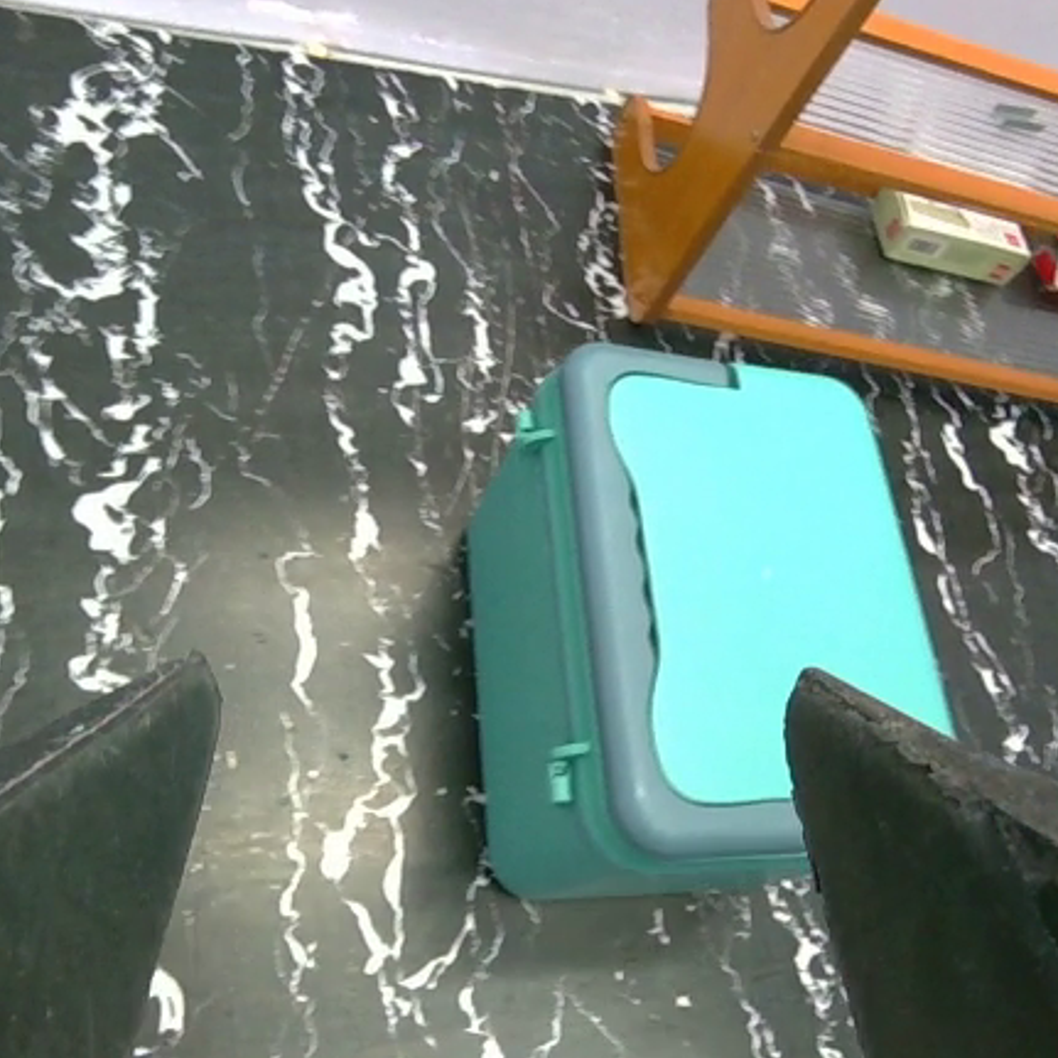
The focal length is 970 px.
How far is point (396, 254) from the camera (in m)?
0.585
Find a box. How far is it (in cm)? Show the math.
Location: (926, 234)
Endpoints: (875, 220), (1027, 258)
Span in pixels = √((1027 − 875)² + (258 − 220)²) = 157 px
Physical span ≈ 12.2 cm
Distance = focal length × physical span / span in pixels = 970 × 12.2 / 157 = 75.4 cm
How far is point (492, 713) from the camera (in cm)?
44.1
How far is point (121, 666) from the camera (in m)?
0.433
